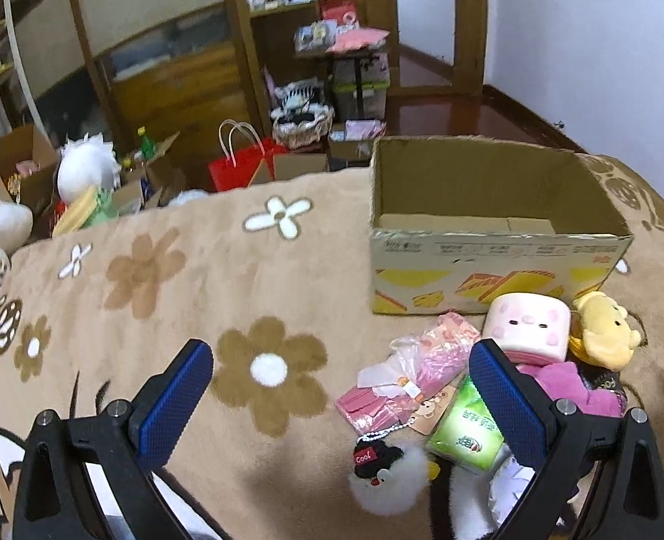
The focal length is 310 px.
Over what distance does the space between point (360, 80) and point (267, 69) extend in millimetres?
457

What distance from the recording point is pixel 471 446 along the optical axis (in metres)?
0.174

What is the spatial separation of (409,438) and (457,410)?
1.83 inches

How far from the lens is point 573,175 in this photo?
25.6 cm

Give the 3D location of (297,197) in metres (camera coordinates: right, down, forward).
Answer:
(-0.049, -0.103, 0.423)

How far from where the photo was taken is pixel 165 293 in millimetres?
334

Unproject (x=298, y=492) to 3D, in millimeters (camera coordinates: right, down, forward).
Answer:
(-28, 176, 193)

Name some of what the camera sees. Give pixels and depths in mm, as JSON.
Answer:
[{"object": "open cardboard box", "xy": [494, 272], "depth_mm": 224}, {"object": "tan flower-patterned fleece blanket", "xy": [256, 272], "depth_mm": 343}]

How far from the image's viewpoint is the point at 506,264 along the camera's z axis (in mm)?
214

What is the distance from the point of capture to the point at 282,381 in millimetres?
257

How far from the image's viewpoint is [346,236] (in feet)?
1.192

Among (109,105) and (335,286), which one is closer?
(335,286)

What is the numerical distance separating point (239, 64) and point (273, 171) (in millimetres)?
567

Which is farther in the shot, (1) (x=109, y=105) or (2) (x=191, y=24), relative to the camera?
(1) (x=109, y=105)

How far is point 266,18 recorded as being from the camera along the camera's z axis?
3.215ft

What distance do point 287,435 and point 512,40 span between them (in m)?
2.200

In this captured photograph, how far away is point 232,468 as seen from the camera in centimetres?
20.7

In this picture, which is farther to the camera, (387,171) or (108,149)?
(108,149)
